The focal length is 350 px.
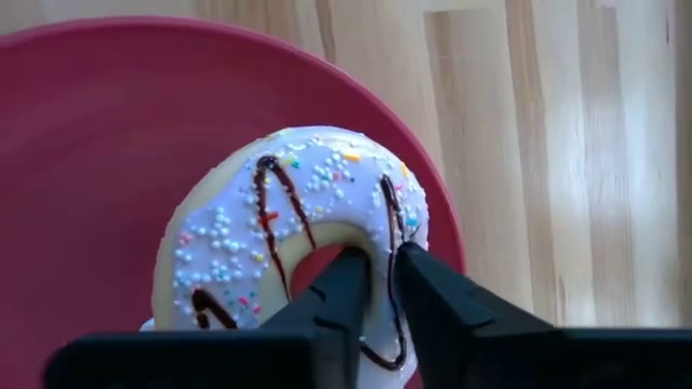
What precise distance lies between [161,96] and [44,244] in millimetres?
61

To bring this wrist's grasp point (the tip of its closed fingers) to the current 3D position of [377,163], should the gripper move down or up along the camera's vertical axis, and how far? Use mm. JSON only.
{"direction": "up", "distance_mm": 27}

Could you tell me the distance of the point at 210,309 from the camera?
8.2 centimetres

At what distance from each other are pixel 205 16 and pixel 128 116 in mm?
43

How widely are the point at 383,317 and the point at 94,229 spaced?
0.10 m

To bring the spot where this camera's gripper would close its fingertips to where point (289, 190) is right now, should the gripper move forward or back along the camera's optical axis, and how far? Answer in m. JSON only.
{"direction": "back", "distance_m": 0.021}

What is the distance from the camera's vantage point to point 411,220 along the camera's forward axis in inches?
3.92

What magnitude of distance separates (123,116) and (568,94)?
0.20 m

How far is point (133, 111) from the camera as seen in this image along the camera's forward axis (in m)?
0.11

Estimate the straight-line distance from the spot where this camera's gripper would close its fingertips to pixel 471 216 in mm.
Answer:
76

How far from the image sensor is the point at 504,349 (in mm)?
47

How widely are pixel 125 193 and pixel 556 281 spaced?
0.682 feet

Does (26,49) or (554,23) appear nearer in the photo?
(26,49)

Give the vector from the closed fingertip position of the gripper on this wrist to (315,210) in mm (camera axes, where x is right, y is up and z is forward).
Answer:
(-20, 15, -19)

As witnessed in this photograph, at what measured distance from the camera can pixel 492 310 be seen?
0.209 ft

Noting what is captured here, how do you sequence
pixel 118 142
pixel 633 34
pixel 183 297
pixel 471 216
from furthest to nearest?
1. pixel 633 34
2. pixel 471 216
3. pixel 118 142
4. pixel 183 297

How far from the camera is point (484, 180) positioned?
0.17m

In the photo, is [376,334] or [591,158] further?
[591,158]

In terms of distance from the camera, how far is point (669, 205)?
0.703 feet

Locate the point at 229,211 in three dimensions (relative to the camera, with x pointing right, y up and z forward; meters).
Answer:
(-0.029, -0.004, 0.085)

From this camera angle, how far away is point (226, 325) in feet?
0.27

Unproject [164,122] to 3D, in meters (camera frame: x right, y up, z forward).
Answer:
(-0.063, 0.025, 0.118)

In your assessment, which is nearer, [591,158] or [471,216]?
[471,216]

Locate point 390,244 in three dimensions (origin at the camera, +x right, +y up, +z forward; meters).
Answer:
(0.011, -0.013, 0.096)

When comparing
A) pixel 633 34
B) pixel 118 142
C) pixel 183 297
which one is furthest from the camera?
pixel 633 34

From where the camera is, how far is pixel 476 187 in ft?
0.55

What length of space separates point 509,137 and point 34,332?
0.20 metres
